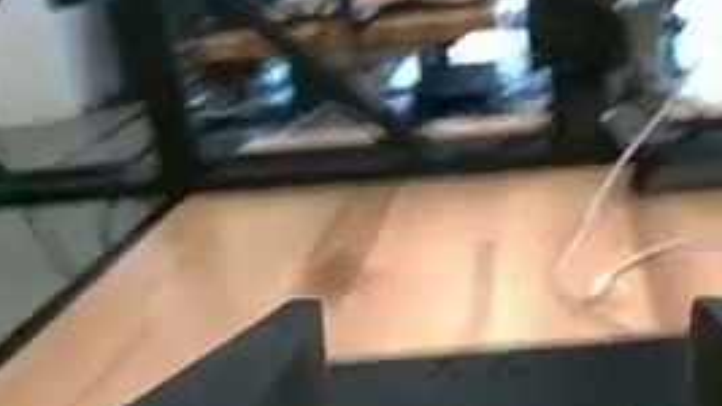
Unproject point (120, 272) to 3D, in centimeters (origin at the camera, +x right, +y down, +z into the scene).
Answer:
(-17.5, 5.1, 67.6)

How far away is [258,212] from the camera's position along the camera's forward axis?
753 mm

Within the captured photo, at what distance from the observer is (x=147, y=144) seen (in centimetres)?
85.9

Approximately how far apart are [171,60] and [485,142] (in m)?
0.283

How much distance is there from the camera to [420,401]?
389 mm

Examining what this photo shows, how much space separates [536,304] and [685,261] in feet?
0.337

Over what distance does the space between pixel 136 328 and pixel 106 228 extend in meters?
0.217

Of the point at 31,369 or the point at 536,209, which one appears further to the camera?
the point at 536,209

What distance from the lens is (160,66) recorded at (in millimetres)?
794

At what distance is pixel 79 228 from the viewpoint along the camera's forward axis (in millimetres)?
785

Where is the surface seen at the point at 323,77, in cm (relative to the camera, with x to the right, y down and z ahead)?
(-3.1, -10.9, 77.1)

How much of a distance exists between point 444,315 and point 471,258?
0.079m

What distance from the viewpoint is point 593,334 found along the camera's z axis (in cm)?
46.7

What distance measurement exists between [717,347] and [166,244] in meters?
0.644

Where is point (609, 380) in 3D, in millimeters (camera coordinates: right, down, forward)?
(109, 78, 377)

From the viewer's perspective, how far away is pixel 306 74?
0.772 m

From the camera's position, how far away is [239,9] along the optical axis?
0.769 metres

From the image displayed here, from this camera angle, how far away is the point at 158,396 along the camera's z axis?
0.080 m

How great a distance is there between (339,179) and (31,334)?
0.297 m
